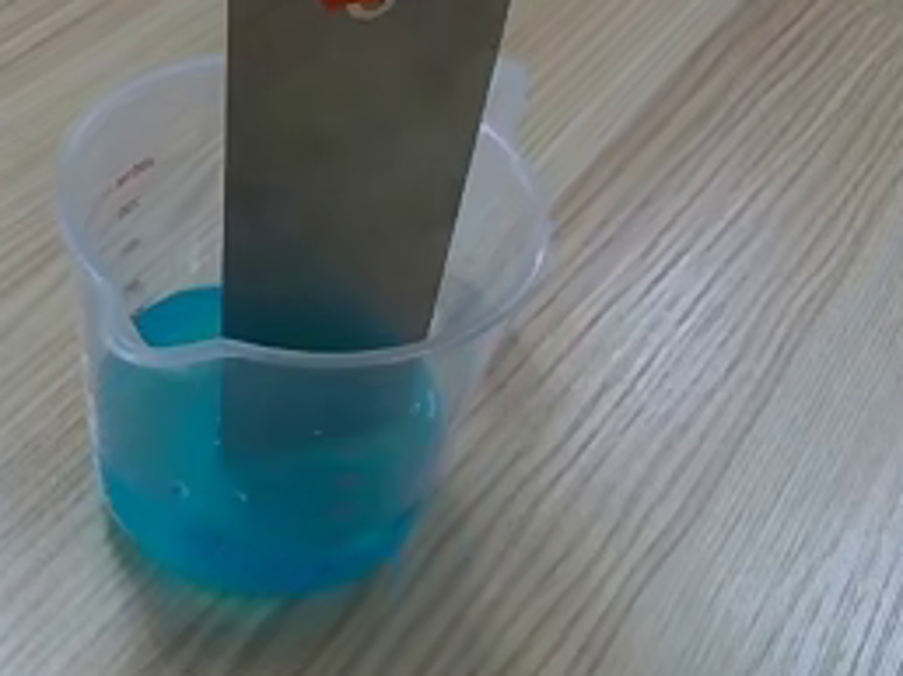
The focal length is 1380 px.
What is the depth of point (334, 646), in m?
0.289
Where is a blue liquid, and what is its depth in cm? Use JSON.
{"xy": [285, 506], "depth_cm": 27.6}
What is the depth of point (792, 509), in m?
0.329
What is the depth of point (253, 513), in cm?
27.6
